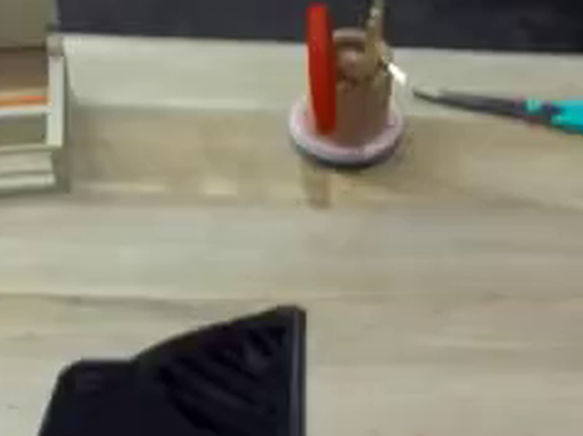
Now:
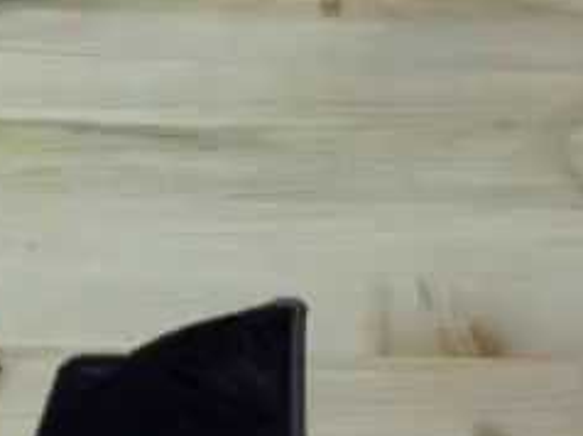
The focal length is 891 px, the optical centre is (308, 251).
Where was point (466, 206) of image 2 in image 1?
[462, 369]
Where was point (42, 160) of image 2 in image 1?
[33, 329]
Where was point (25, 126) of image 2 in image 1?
[19, 299]
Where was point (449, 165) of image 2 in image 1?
[441, 332]
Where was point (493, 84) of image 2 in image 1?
[477, 263]
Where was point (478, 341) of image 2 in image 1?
out of view
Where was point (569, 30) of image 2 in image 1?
[544, 220]
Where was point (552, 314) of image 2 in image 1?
out of view
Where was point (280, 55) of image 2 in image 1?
[271, 239]
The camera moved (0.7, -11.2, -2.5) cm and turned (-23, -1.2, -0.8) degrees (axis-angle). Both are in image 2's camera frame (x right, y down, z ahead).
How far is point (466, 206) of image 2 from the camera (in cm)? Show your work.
Match in image 1: (462, 369)
Lens distortion: small
Without the rotation = (462, 369) rotated by (23, 1.2, 0.8) degrees = (487, 7)
Shift in y = 7 - 206 = -199 px
Pixels from centre = 7 - 251 = -244 px
Depth = (focal length × move down - pixels from centre × move ahead) / shift = (891 × (-11.2) - (-244) × (-2.5)) / (-199) = (-9979.2 - 610) / (-199) = -10589.2 / (-199) = 53.2 cm
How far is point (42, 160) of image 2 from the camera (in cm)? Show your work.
Match in image 1: (33, 329)
Lens distortion: small
Without the rotation = (33, 329) rotated by (23, 1.2, 0.8) degrees = (42, -42)
Shift in y = -42 - 160 = -202 px
Pixels from centre = -42 - 251 = -293 px
Depth = (focal length × move down - pixels from centre × move ahead) / shift = (891 × (-11.2) - (-293) × (-2.5)) / (-202) = (-9979.2 - 732.5) / (-202) = -10711.7 / (-202) = 53.0 cm
